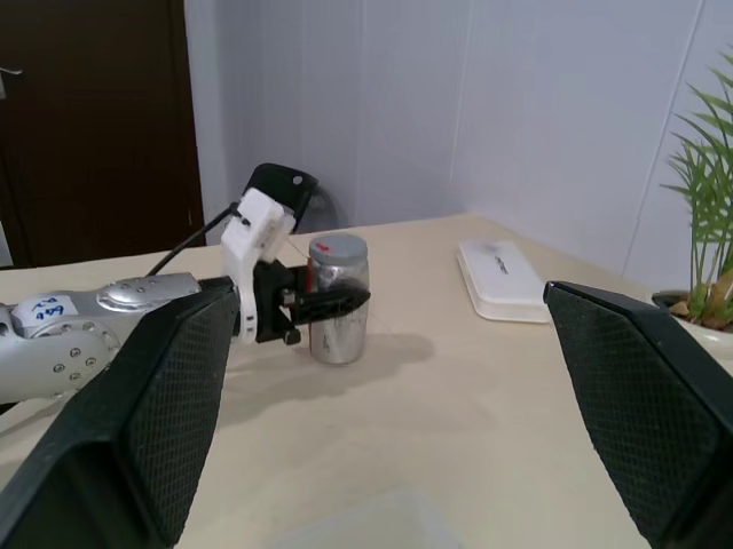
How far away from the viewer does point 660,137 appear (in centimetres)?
59.6

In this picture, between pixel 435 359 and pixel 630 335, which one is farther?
pixel 435 359

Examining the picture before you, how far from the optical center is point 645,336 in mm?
71

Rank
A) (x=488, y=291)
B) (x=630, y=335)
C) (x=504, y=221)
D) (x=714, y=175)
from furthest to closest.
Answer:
(x=504, y=221) > (x=488, y=291) > (x=714, y=175) > (x=630, y=335)

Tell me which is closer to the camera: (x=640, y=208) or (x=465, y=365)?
(x=465, y=365)

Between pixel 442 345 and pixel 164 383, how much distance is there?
413mm

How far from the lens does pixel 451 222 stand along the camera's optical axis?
856 millimetres

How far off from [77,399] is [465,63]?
918 mm

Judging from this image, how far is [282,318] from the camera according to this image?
0.346 meters

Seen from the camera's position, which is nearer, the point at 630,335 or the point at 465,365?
the point at 630,335

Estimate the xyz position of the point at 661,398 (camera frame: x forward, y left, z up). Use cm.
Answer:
(6.6, -4.5, -1.9)

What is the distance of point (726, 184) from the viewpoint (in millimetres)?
339

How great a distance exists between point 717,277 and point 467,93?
1.938 feet

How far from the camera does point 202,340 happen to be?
0.081 meters

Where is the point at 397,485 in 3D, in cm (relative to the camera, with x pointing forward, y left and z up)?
(29.2, -2.6, -14.0)

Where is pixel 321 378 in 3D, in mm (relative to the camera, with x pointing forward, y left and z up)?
(398, 33, -94)

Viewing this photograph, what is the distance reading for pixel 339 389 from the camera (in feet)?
1.260

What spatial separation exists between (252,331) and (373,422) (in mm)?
117

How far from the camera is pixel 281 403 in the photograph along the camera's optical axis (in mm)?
364

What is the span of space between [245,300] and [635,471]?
10.93 inches

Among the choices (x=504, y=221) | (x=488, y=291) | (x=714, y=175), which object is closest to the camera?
(x=714, y=175)

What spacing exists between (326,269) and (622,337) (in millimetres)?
295

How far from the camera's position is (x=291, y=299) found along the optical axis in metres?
0.341
